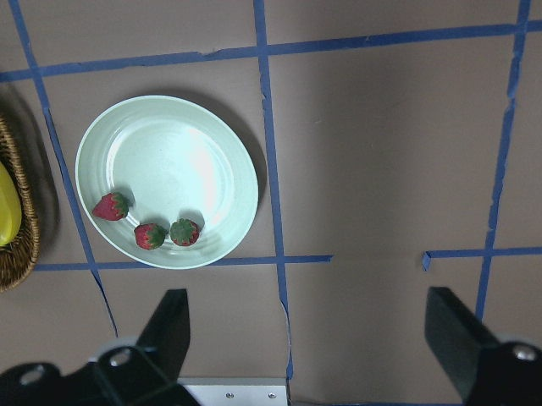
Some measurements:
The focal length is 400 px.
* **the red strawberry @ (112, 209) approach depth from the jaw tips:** 0.26 metres
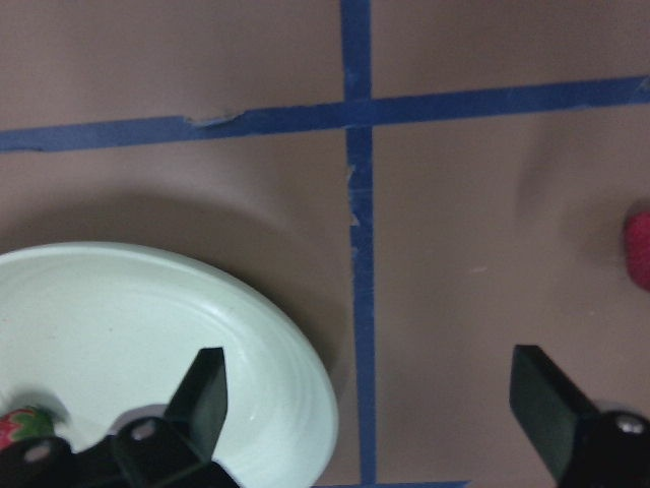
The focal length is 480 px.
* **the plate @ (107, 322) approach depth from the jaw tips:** 0.05 metres
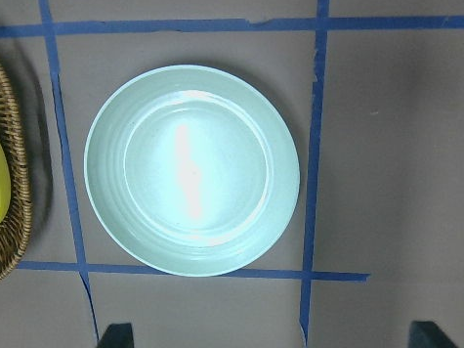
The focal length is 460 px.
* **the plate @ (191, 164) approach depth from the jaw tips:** 0.28 metres
